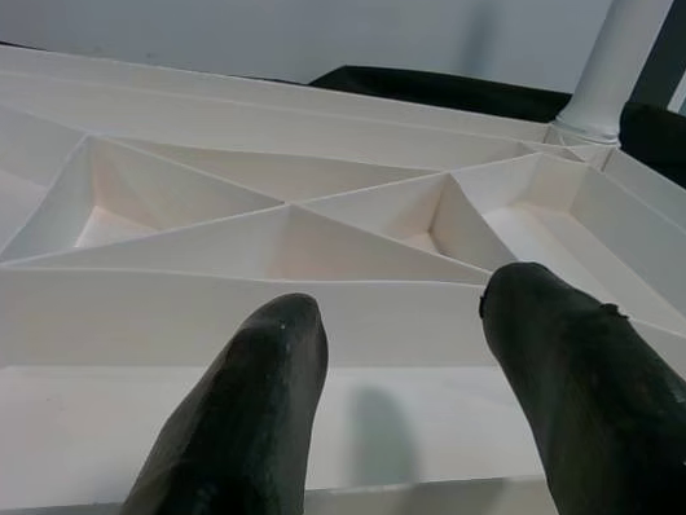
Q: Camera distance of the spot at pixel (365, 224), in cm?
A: roughly 22.4 centimetres
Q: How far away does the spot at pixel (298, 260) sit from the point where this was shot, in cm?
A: roughly 19.3 centimetres
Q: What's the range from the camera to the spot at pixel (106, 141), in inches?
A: roughly 8.1 inches
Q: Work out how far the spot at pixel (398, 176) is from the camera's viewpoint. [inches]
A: roughly 9.9 inches
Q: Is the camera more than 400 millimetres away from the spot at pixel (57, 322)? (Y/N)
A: N
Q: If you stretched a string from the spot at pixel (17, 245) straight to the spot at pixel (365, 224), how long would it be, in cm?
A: roughly 12.6 centimetres
